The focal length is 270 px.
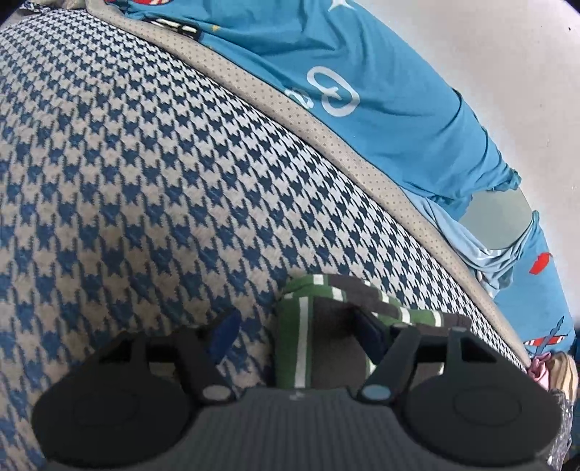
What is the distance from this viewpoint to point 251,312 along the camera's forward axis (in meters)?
0.173

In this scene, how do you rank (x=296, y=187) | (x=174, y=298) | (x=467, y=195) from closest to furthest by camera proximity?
(x=174, y=298) → (x=296, y=187) → (x=467, y=195)

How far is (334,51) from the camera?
0.253 m

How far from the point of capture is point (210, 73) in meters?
0.256

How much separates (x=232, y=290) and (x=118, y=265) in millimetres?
75

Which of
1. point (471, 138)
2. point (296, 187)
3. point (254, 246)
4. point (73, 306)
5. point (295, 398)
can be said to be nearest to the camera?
point (295, 398)

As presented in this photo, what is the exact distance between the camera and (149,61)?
0.214m

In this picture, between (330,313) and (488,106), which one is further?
(488,106)

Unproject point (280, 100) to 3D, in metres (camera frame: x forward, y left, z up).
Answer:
(0.276, 0.019, 0.172)

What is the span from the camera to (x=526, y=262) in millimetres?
350

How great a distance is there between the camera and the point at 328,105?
0.956 ft

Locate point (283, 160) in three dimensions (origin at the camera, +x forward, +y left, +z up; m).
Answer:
(0.252, 0.013, 0.087)

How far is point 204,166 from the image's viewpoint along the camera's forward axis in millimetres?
200

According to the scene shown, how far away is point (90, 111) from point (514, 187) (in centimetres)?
50.3

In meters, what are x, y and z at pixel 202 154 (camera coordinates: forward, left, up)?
(0.203, 0.077, 0.079)

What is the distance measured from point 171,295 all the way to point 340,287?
0.102 metres

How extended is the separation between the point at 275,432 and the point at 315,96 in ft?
1.074

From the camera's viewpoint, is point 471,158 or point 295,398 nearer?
point 295,398

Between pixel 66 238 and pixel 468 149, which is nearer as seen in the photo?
pixel 66 238

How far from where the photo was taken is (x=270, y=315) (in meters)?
0.178

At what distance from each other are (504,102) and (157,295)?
1.612 feet

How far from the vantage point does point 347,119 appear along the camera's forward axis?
0.297 m

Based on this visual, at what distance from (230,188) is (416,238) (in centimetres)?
24.5
